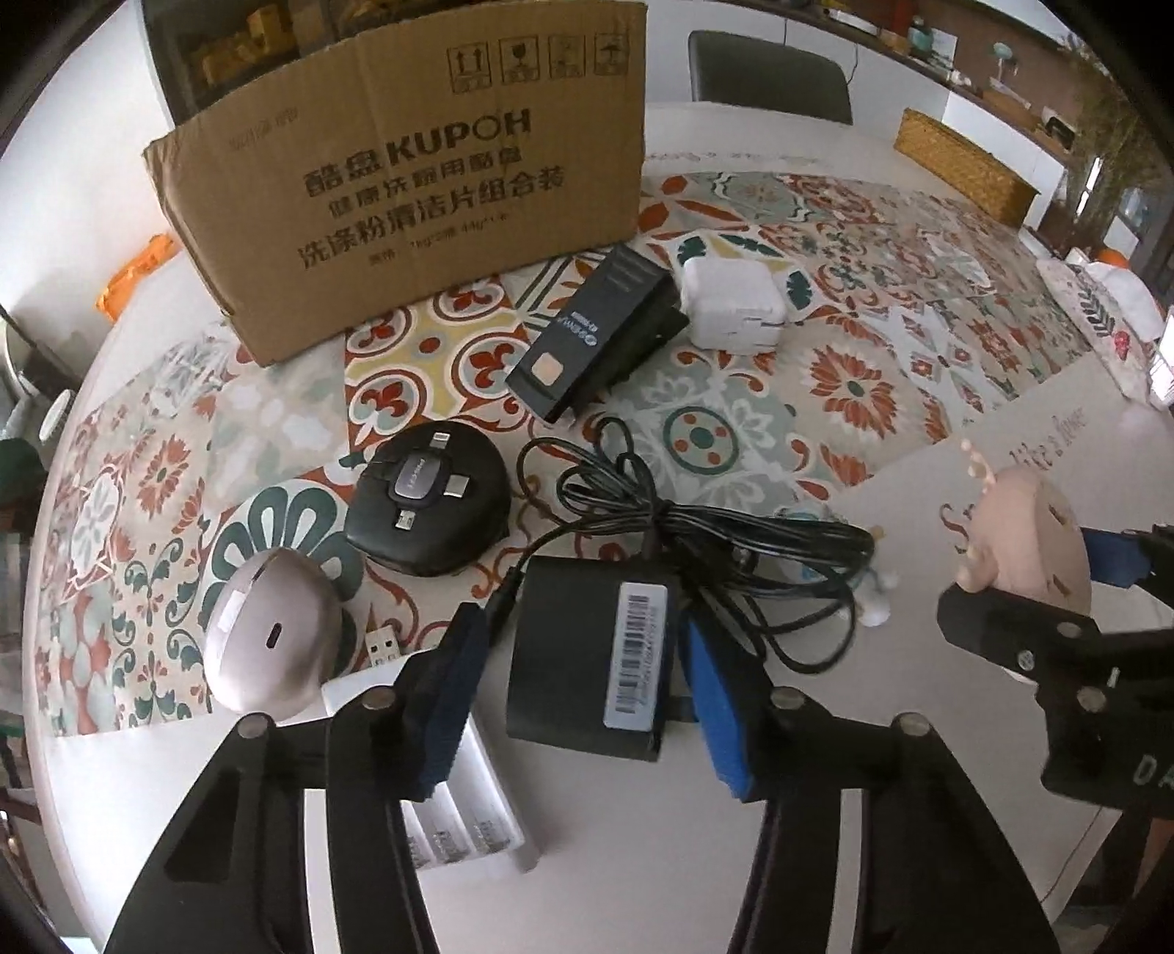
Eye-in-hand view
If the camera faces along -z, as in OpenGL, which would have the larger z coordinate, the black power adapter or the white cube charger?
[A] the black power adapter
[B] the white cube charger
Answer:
A
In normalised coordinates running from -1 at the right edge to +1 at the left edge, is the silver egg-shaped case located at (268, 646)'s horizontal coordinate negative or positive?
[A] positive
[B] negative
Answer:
A
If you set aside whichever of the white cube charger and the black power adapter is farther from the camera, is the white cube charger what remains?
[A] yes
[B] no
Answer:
B
